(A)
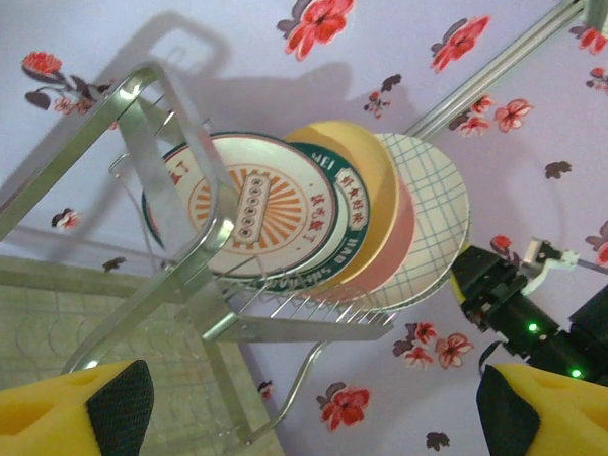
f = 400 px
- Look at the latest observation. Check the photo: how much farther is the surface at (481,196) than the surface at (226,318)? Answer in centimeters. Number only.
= 48.4
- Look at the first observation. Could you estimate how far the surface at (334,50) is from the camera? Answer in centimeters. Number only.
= 58.1
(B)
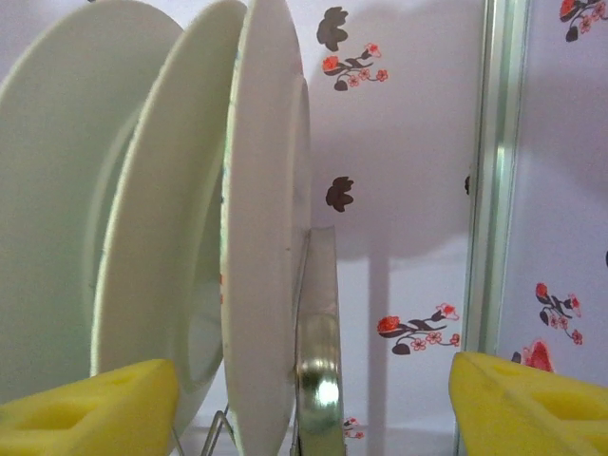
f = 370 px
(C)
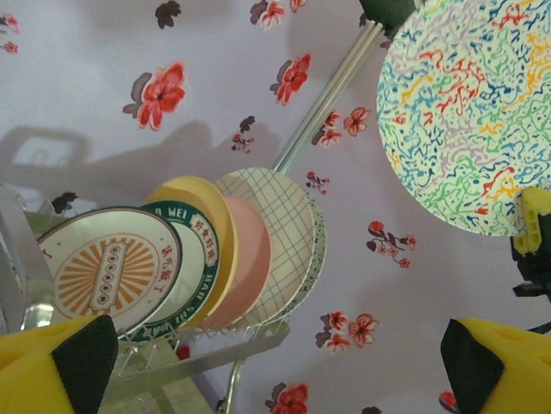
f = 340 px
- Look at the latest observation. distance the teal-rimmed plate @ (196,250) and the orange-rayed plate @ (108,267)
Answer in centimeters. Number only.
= 10.2
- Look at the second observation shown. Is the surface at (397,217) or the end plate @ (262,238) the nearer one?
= end plate @ (262,238)
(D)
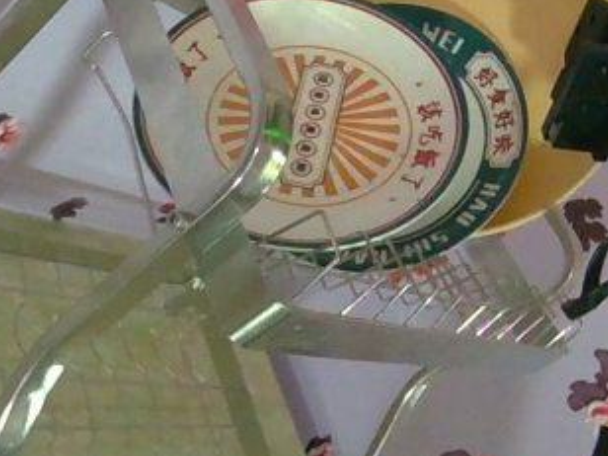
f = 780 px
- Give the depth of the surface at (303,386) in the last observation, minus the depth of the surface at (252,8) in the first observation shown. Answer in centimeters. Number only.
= 51.7
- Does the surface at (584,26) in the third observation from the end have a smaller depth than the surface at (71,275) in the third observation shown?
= yes
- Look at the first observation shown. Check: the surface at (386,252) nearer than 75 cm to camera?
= yes
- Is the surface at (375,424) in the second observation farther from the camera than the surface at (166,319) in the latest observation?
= no
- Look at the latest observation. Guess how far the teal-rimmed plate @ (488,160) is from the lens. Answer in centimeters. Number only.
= 45.1
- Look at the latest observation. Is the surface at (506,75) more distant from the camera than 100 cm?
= no
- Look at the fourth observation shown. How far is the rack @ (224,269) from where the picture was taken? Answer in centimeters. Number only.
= 33.2
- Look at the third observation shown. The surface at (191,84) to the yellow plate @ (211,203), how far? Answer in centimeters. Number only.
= 24.9
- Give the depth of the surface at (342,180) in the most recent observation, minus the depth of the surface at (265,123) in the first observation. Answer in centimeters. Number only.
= -22.2
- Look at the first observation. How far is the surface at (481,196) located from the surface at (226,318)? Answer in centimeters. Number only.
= 63.5
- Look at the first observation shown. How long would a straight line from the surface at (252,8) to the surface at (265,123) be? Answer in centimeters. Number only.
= 18.1
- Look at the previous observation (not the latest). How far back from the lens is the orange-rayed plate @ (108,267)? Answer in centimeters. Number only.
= 37.5
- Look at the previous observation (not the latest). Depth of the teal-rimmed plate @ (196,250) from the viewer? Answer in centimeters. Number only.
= 42.4
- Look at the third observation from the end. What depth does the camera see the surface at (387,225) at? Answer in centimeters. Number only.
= 44.7
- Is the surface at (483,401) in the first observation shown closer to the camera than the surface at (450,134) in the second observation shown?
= yes
